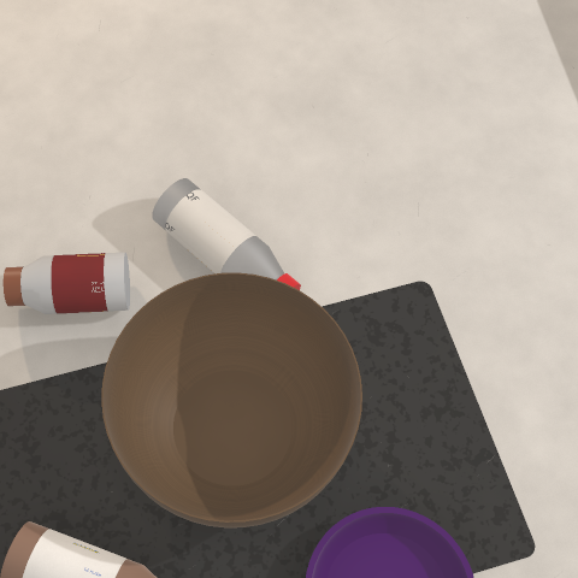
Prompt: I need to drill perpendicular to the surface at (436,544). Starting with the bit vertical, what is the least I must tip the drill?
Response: roughly 56 degrees

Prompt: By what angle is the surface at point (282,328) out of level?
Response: roughly 62 degrees

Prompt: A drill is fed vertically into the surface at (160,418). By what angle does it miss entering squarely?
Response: roughly 40 degrees

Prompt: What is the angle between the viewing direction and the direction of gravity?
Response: roughly 25 degrees

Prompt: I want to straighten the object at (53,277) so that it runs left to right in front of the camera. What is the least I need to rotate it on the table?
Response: roughly 4 degrees

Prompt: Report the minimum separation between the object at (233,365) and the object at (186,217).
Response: roughly 18 mm

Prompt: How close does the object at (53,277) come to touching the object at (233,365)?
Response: roughly 44 mm

